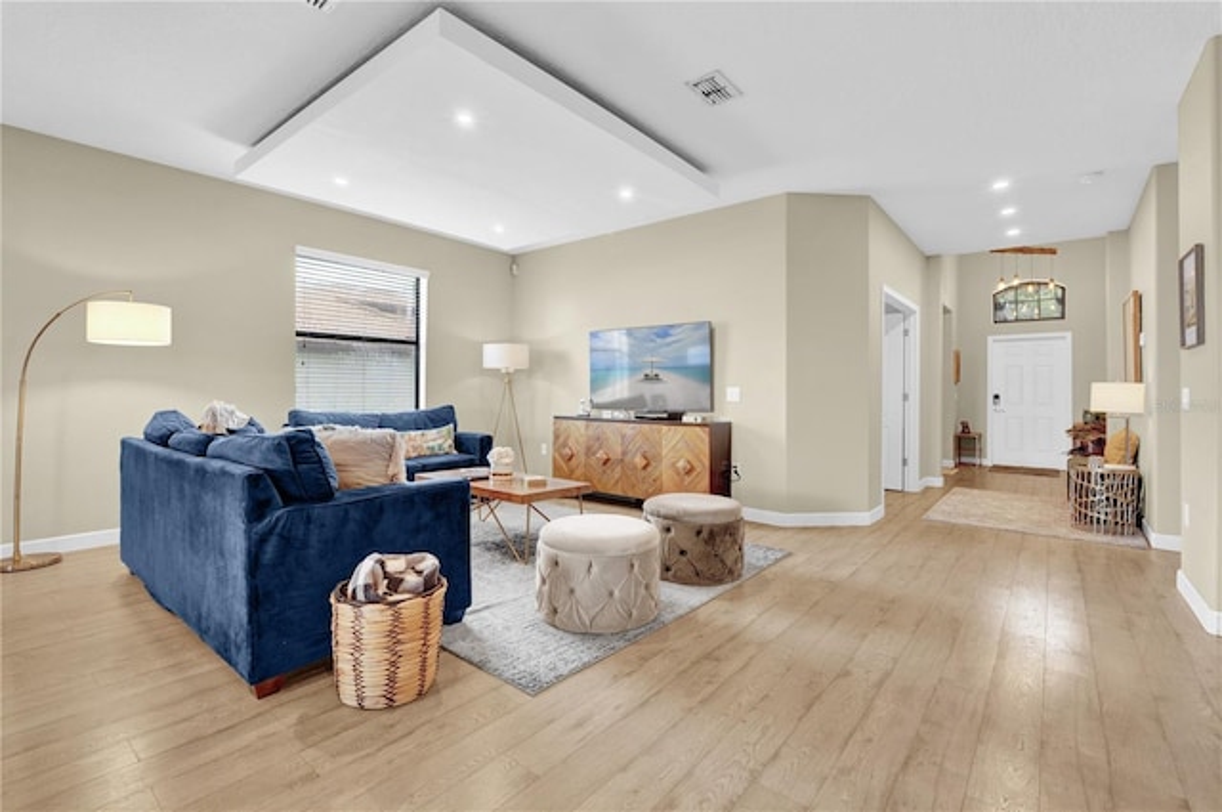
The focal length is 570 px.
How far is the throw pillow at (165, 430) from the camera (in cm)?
297.5
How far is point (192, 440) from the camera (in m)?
2.557
